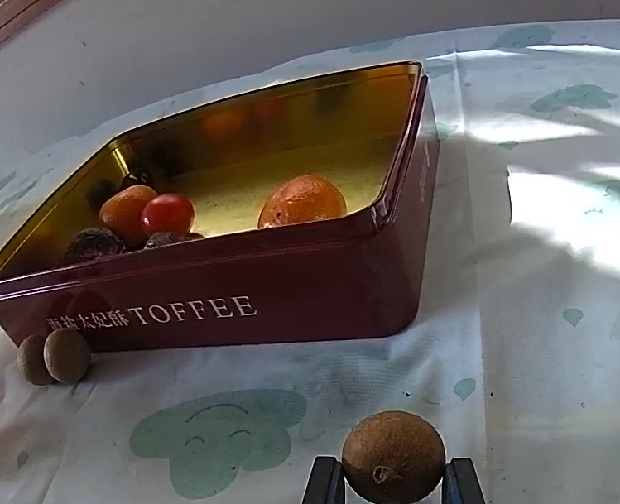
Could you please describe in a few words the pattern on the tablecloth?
Green smiling cloud-like shapes
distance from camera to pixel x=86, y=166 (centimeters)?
34.1
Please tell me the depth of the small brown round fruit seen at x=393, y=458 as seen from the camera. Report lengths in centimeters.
10.6
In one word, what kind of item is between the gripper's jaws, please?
Fruit
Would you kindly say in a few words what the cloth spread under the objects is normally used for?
Covering and protecting a table
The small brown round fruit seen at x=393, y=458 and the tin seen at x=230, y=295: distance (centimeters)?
9.8
